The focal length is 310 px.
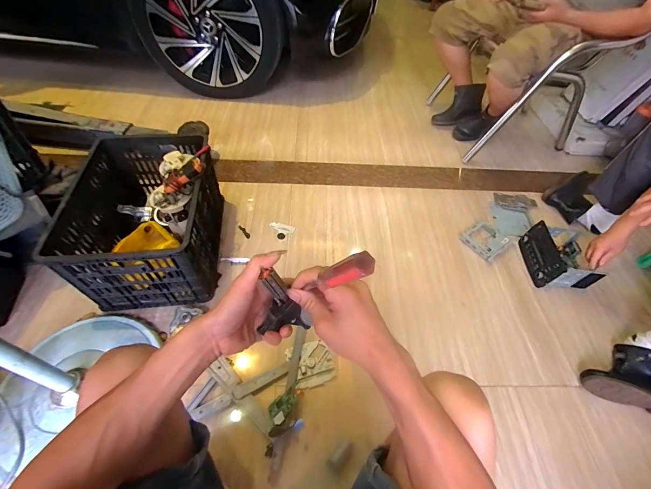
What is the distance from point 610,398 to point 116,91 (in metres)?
2.416

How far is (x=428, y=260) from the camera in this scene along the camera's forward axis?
1.057 m

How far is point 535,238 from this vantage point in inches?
41.22

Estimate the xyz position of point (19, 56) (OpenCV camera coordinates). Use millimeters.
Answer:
(-1172, -720, 1168)

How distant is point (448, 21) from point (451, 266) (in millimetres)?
1091

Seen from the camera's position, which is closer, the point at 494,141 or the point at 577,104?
the point at 577,104

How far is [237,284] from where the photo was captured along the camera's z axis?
1.194 ft

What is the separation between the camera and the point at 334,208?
1220mm

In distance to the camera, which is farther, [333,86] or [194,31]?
[333,86]

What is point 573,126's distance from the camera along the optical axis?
4.697 feet

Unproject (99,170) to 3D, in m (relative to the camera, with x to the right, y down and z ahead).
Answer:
(-0.748, -0.245, 1.010)

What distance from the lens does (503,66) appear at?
109.5 centimetres

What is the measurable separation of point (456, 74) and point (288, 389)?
1.582 metres

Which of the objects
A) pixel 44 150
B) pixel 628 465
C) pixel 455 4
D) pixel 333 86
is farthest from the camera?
pixel 333 86

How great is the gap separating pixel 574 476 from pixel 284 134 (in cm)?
155.6

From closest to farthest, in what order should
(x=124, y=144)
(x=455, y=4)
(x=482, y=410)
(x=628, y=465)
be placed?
1. (x=482, y=410)
2. (x=628, y=465)
3. (x=124, y=144)
4. (x=455, y=4)

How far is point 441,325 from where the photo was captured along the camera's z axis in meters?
0.918

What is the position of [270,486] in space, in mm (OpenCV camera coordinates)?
(-121, 532, 673)

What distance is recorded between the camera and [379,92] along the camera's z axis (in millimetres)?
1809

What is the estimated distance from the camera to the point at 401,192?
4.252 feet

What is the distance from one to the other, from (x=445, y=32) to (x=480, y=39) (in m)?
0.154

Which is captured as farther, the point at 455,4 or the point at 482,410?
the point at 455,4

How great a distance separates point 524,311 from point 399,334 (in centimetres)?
41.7
